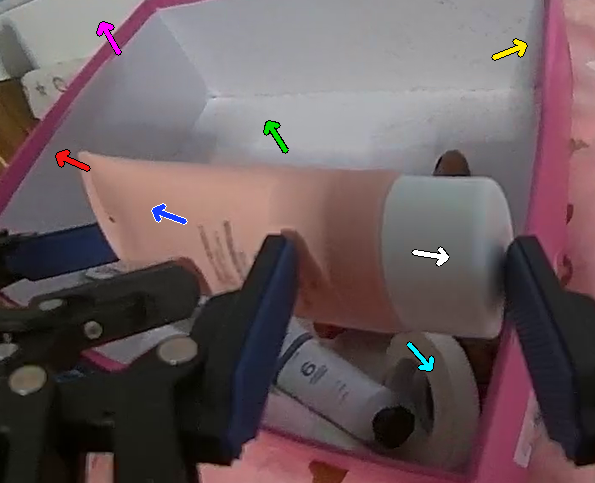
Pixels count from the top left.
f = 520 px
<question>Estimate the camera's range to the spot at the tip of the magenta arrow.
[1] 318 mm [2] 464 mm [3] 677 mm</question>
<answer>2</answer>
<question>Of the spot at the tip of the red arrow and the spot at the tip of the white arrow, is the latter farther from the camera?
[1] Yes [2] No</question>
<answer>2</answer>
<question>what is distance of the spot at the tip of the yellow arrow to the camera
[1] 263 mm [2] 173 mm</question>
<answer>1</answer>
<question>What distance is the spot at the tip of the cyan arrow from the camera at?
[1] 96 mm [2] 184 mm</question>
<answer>2</answer>
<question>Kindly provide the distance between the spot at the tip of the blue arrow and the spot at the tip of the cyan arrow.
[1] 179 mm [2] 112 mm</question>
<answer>2</answer>
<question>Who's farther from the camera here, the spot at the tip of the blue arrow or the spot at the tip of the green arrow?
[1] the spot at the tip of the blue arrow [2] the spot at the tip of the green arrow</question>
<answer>2</answer>
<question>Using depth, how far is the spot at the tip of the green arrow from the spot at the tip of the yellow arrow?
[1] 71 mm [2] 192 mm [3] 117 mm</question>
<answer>2</answer>
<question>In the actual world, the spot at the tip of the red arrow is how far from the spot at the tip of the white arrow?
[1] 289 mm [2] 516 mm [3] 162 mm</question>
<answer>1</answer>
